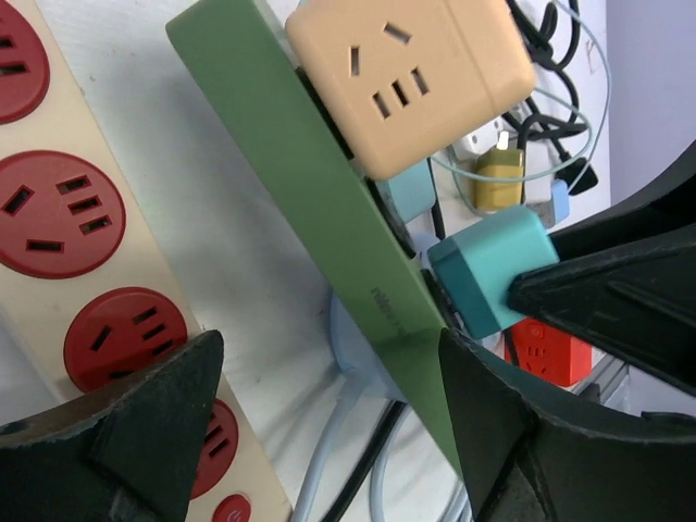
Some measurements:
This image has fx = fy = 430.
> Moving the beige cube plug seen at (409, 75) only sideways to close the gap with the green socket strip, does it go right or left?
left
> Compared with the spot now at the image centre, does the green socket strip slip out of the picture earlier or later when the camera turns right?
earlier
